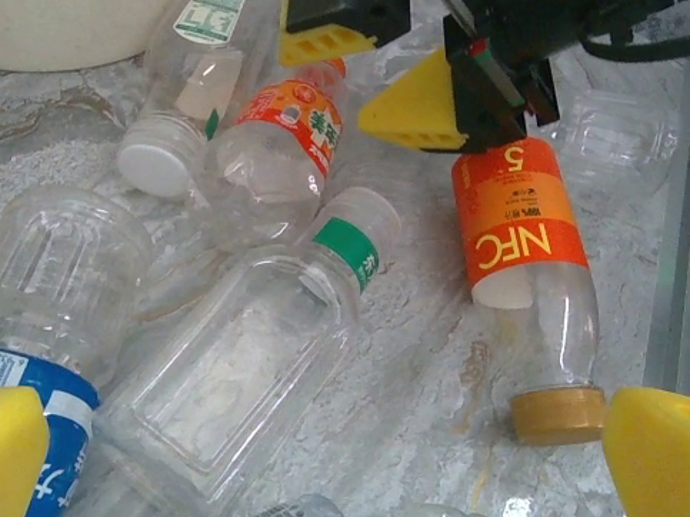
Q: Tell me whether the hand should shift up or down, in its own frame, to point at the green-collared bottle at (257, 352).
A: down
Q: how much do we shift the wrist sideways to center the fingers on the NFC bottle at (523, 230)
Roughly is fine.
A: right by 96 mm
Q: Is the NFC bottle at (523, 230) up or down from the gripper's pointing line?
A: down
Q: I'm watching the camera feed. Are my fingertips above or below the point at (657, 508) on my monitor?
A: above
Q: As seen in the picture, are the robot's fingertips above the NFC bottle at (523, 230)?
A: no
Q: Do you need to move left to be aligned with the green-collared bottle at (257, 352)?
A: yes
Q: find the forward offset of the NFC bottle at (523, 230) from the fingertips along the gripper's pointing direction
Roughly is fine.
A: 170 mm
